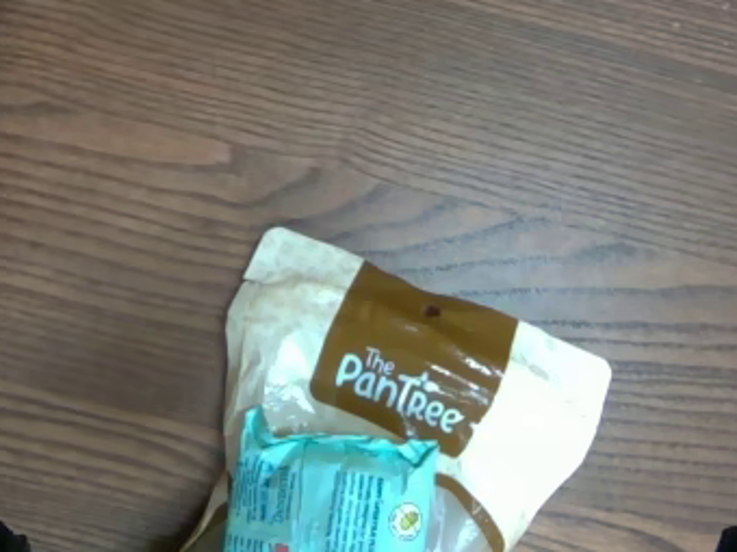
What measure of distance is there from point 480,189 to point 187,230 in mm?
130

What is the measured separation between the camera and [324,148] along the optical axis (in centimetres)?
31.5

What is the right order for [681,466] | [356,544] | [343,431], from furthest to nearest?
[681,466], [343,431], [356,544]

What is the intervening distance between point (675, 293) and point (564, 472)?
0.103m

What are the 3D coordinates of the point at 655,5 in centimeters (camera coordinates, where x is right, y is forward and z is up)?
(13.4, 33.6, 12.6)

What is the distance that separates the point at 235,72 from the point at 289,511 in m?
0.191

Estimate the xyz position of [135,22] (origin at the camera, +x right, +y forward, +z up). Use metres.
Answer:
(-0.103, 0.315, 0.112)

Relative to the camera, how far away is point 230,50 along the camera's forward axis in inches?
12.47

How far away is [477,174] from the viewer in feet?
1.048

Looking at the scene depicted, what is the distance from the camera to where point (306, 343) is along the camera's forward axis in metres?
0.273

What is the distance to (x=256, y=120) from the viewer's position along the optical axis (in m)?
0.314

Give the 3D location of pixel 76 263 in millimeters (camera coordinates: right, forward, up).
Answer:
(-125, 300, 5)

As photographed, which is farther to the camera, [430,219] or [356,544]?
[430,219]

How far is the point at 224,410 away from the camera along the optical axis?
298 mm

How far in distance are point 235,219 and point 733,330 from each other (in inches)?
9.05

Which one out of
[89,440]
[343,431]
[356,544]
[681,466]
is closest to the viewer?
[356,544]

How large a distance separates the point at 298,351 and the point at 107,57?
15.8 cm

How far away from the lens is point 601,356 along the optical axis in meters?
0.315

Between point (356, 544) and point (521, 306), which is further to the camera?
point (521, 306)

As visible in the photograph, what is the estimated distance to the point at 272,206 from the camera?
12.20 inches

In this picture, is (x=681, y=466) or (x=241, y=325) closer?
(x=241, y=325)

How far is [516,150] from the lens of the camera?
322mm

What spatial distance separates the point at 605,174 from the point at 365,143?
110 mm
